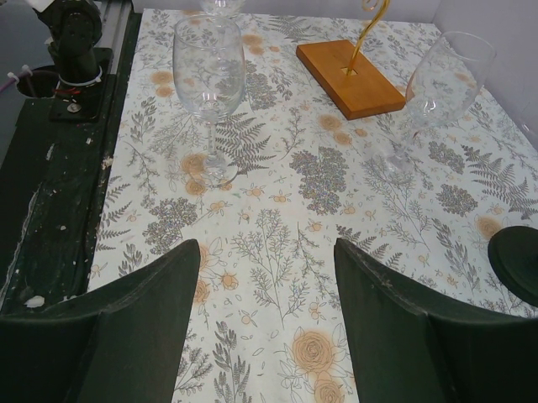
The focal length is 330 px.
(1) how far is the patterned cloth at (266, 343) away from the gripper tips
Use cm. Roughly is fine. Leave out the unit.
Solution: 23
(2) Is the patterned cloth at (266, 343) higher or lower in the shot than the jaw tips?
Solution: lower
